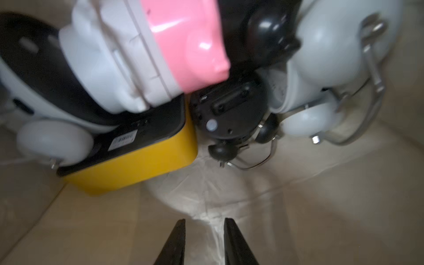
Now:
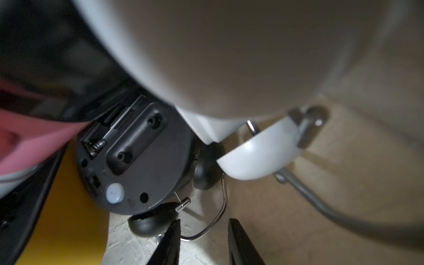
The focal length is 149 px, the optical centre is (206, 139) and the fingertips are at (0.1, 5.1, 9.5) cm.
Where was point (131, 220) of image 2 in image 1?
[210, 146]
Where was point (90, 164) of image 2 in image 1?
[198, 106]
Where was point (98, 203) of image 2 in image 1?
[199, 129]
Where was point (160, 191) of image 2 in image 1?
[240, 130]
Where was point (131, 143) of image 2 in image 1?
[226, 102]
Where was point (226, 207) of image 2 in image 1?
[271, 156]
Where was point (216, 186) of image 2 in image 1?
[267, 144]
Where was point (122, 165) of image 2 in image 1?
[217, 112]
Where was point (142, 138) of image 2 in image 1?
[233, 101]
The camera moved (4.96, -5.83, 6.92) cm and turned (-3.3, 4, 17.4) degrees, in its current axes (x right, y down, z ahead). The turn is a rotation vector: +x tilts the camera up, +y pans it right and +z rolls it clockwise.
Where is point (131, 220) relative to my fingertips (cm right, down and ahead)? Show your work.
In image 1: (210, 146)
Lens distortion: small
Without the rotation = (210, 146) rotated by (3.3, -4, -17.4) degrees = (200, 138)
Parallax in y = 138 - 220 = -82 px
Pixels from centre = 138 - 139 = -1 px
Depth = (focal length · move down - pixels from centre · move ahead) / parallax = (149 · (-5.83) - (-1) · 6.92) / (-82) = (-868.67 - (-6.92)) / (-82) = -861.75 / (-82) = 10.5 cm
Right of the camera ≈ -5.3 cm
Down from the camera ≈ 5.4 cm
From the fingertips = (right, down, depth) - fingertips = (-5.3, 5.4, 10.5) - (0.1, 5.1, 9.5) = (-5.4, 0.3, 1.0) cm
Would closing now pinch that exact spot? no
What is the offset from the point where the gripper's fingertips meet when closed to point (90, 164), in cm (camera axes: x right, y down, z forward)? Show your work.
In image 1: (198, 106)
Lens distortion: small
Without the rotation = (198, 106) rotated by (3.3, -4, -17.4) degrees = (176, 102)
Parallax in x = 176 - 90 = 86 px
Pixels from centre = 176 - 206 = -30 px
Depth = (focal length · move right - pixels from centre · move ahead) / parallax = (149 · 4.96 - (-30) · 6.92) / 86 = (739.04 - (-207.6)) / 86 = 946.64 / 86 = 11.0 cm
Right of the camera ≈ -8.6 cm
Down from the camera ≈ 1.7 cm
From the fingertips = (right, down, depth) - fingertips = (-8.6, 1.7, 11.0) - (0.1, 5.1, 9.5) = (-8.7, -3.4, 1.5) cm
Would closing now pinch that exact spot? no
